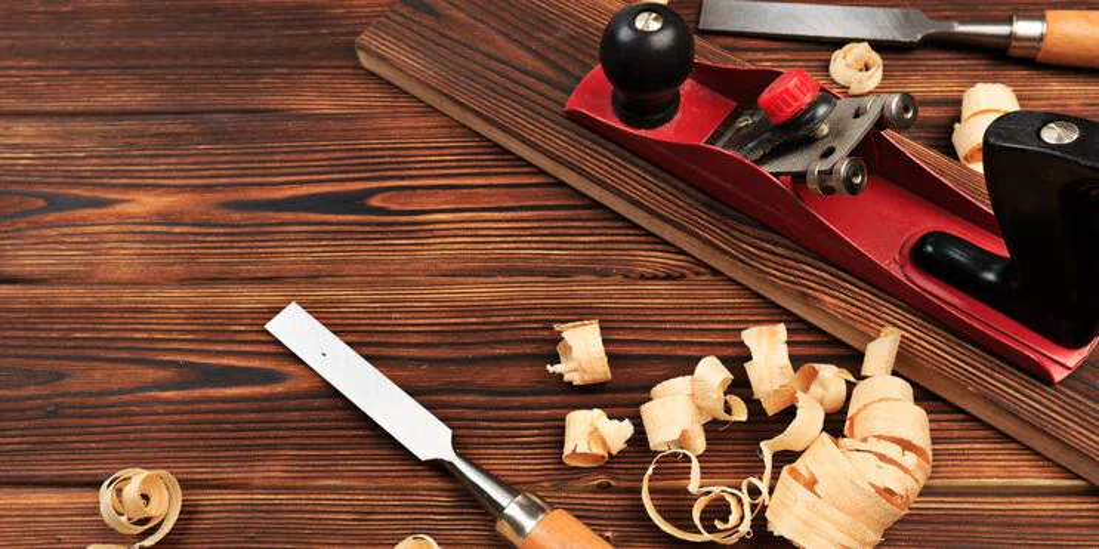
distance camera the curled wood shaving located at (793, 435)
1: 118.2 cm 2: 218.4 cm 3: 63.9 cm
3
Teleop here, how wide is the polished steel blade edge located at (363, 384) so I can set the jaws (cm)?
1.7 cm.
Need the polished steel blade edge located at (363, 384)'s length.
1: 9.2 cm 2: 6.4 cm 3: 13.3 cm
1
